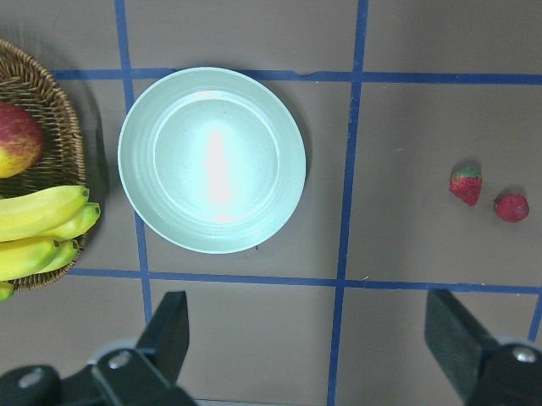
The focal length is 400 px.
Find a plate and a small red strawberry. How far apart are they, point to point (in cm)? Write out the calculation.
Plate: at (212, 151), depth: about 42.8 cm
Small red strawberry: at (466, 181), depth: about 40.4 cm
Difference in the image plane: about 26.5 cm
Depth difference = 42.8 - 40.4 = 2.4 cm
Straight-line distance = sqrt(difference in the image plane^2 + depth difference^2) = sqrt(26.5^2 + 2.4^2) = 26.6 cm
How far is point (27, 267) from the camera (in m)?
0.386
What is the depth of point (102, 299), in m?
0.502
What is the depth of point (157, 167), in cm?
43.4
